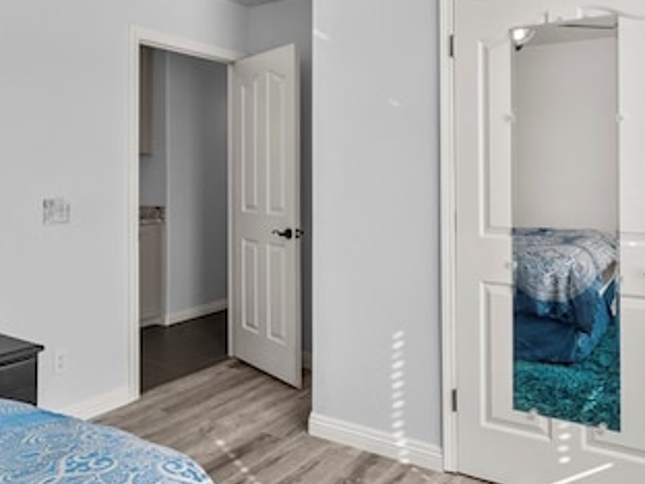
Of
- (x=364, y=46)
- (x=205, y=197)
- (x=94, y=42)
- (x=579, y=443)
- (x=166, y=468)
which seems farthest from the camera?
(x=205, y=197)

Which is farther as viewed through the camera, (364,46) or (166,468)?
(364,46)

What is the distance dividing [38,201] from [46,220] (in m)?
0.10

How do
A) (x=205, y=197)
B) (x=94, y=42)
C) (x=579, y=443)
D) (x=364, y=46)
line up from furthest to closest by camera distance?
(x=205, y=197), (x=94, y=42), (x=364, y=46), (x=579, y=443)

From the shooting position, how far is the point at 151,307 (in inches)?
212

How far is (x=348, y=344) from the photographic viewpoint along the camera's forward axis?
2.96 metres

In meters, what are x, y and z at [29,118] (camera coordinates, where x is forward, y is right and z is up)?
(3.11, -1.43, 0.64)

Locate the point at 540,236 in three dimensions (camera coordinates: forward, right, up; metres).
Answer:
(2.30, 0.90, 0.02)

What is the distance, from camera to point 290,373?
12.3 feet

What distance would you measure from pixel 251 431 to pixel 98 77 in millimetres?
2066

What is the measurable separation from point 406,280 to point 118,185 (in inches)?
71.1

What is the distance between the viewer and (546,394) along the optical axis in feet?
7.74

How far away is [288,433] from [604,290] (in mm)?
1769

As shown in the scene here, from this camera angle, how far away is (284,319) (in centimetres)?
376

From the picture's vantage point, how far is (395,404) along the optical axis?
2.81 metres

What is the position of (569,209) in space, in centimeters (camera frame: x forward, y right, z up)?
(221, 99, 13)

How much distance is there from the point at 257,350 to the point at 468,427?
1797 mm

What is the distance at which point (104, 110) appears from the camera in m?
3.40

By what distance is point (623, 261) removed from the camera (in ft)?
6.84

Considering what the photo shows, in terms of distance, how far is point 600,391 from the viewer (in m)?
2.21

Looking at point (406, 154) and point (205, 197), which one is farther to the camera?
point (205, 197)

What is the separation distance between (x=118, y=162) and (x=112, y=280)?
666 mm

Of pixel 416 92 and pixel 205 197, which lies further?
pixel 205 197
